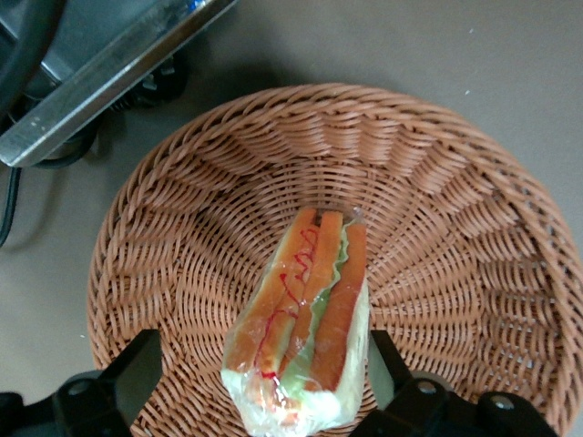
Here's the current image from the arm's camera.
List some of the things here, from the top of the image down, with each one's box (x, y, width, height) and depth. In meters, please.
1. brown wicker basket: [88, 84, 495, 352], 0.228 m
2. wrapped hot dog: [221, 208, 148, 229], 0.133 m

